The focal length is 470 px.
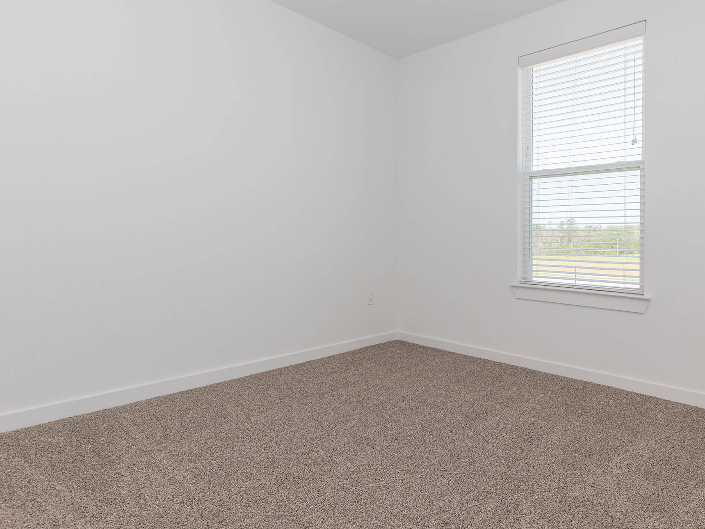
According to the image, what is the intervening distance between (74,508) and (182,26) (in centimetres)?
250

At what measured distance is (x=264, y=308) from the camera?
3.25m

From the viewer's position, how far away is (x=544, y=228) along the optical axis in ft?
10.3

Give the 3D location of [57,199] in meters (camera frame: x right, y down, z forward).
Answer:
(-1.44, -0.32, 2.44)

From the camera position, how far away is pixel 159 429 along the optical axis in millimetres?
2318

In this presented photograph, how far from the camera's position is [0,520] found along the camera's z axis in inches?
63.3

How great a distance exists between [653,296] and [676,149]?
859 mm

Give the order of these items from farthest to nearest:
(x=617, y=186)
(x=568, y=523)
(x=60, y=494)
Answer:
(x=617, y=186) → (x=60, y=494) → (x=568, y=523)

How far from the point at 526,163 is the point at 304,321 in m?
1.98

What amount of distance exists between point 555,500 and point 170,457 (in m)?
1.53

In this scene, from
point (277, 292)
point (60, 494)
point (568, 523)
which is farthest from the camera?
point (277, 292)

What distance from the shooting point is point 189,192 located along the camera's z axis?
9.46 feet

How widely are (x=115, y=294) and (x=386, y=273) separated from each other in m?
2.13

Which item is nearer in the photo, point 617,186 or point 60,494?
point 60,494

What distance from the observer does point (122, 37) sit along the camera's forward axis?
2606 mm

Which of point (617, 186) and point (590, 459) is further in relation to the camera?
point (617, 186)

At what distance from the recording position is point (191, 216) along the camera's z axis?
114 inches

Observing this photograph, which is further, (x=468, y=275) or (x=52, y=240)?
(x=468, y=275)

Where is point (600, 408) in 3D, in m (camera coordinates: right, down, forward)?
(1.36, 0.79, 2.44)

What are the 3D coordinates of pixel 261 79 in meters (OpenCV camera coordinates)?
(-0.60, -1.24, 3.18)

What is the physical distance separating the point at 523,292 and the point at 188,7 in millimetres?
2813

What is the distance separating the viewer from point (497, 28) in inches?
130

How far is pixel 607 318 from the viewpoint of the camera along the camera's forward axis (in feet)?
9.22
